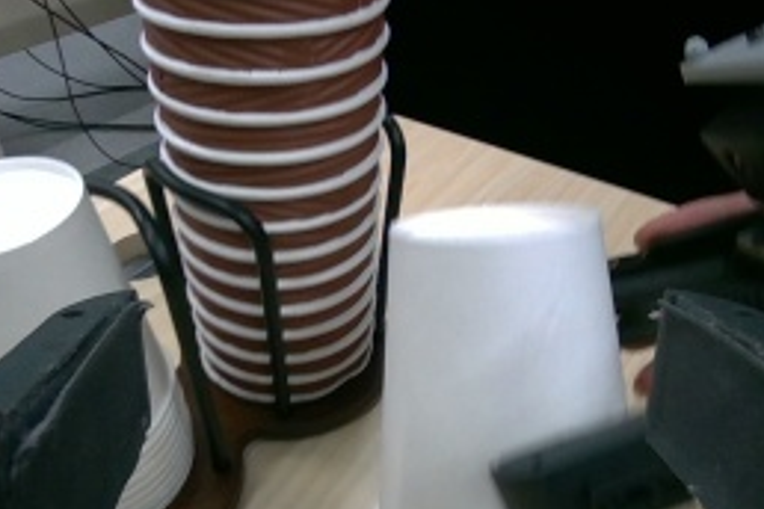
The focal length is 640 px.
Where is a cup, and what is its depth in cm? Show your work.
Position in the image: (504, 377)
Edge pixels: (383, 406), (626, 406)
Size in the image = 626 - 383 = 243 px
Real size ≈ 6.0 cm
Distance = focal length * real size / size in the image = 640 * 6.0 / 243 = 15.8 cm
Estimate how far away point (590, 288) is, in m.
0.152
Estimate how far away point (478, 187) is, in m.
0.457
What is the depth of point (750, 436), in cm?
7.6
